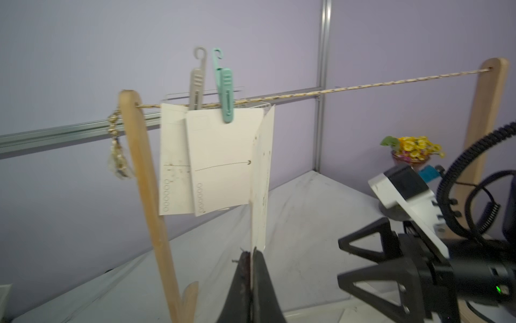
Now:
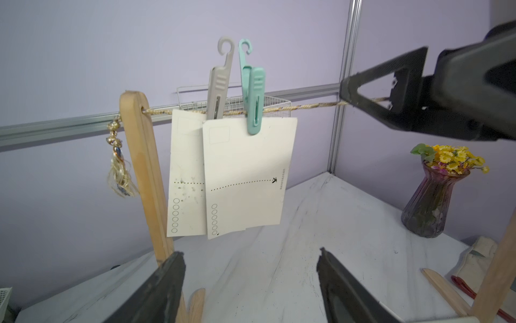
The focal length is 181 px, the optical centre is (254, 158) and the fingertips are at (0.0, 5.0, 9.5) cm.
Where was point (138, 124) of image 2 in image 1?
[133, 116]
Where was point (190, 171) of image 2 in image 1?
[177, 155]
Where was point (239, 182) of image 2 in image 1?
[219, 164]
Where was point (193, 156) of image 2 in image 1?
[180, 142]
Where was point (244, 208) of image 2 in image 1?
[226, 188]
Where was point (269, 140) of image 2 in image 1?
[242, 128]
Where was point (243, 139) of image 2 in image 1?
[220, 127]
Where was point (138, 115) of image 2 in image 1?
[133, 108]
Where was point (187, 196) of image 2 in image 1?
[176, 178]
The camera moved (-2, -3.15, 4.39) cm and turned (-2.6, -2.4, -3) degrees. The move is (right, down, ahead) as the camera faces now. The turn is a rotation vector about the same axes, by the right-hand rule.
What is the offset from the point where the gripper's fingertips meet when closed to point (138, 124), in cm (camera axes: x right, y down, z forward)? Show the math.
Match in image 1: (133, 116)
Lens distortion: small
Without the rotation = (133, 116) rotated by (2.6, 2.4, 3) degrees = (145, 102)
Parallax in y = 102 - 124 = -22 px
Pixels from centre = 102 - 158 = -56 px
Depth = (focal length * move down - pixels from centre * move ahead) / parallax = (181 * (-3.15) - (-56) * 4.39) / (-22) = (-570.15 - (-245.84)) / (-22) = -324.31 / (-22) = 14.7 cm
Right of the camera: about -9.3 cm
Down from the camera: about -2.6 cm
From the fingertips = (right, down, depth) - fingertips = (-9.3, -2.6, 14.7) - (0.0, 5.0, 9.5) = (-9.3, -7.6, 5.2) cm
Between the fingers? no
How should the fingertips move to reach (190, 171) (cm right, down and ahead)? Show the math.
Match in image 1: (177, 155)
Lens distortion: small
Without the rotation = (177, 155) rotated by (2.6, 2.4, 3) degrees = (186, 143)
Parallax in y = 143 - 171 = -28 px
Pixels from centre = 143 - 158 = -15 px
Depth = (focal length * move down - pixels from centre * move ahead) / parallax = (181 * (-3.15) - (-15) * 4.39) / (-28) = (-570.15 - (-65.85)) / (-28) = -504.3 / (-28) = 18.0 cm
Right of the camera = (x - centre x) * depth / focal length = (190 - 254) * 18.0 / 181 = -6.4 cm
Down from the camera = (y - centre y) * depth / focal length = (171 - 158) * 18.0 / 181 = 1.3 cm
From the fingertips = (right, down, depth) - fingertips = (-6.4, 1.3, 18.0) - (0.0, 5.0, 9.5) = (-6.4, -3.7, 8.5) cm
Between the fingers? no
